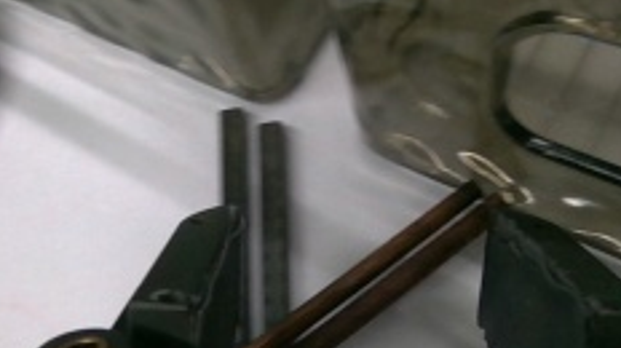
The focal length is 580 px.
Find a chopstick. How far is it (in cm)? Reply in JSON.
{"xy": [413, 252], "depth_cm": 12.0}
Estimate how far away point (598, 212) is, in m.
0.10
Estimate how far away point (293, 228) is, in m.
0.13
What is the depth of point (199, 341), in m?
0.07
